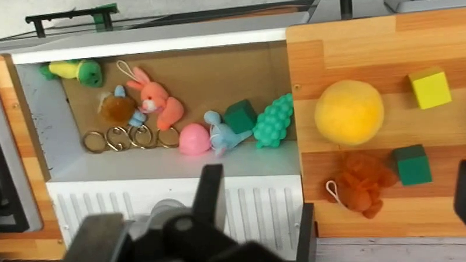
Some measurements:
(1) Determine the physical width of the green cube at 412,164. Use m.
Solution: about 0.033 m
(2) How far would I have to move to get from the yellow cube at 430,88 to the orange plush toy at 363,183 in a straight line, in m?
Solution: about 0.114 m
